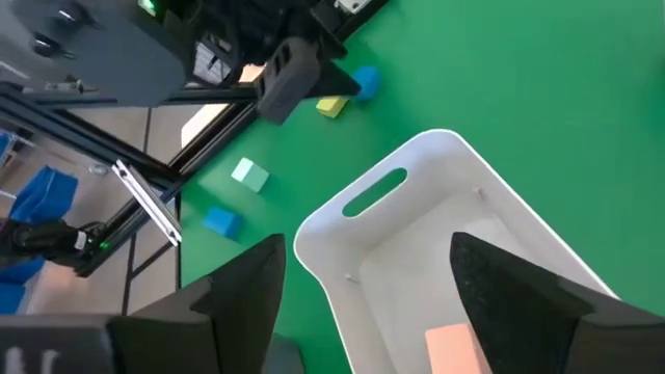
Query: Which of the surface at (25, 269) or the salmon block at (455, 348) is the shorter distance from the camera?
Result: The salmon block at (455, 348).
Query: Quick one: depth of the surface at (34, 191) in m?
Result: 2.877 m.
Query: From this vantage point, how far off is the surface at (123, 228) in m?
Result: 0.599 m.
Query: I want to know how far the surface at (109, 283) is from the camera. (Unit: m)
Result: 2.363 m.
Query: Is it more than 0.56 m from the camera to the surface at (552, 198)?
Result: No.
